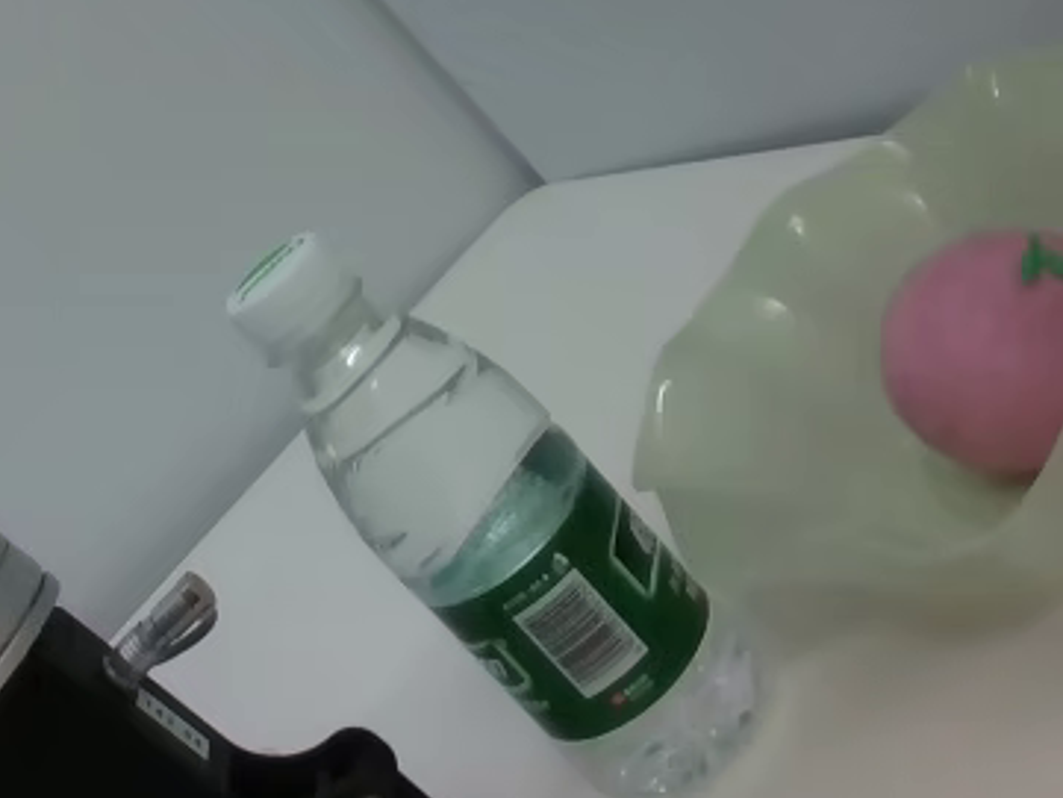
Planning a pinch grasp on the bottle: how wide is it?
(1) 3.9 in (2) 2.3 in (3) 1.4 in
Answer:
(2) 2.3 in
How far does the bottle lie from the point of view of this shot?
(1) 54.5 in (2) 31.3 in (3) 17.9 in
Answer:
(3) 17.9 in
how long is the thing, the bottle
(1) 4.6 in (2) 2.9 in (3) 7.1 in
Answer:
(3) 7.1 in
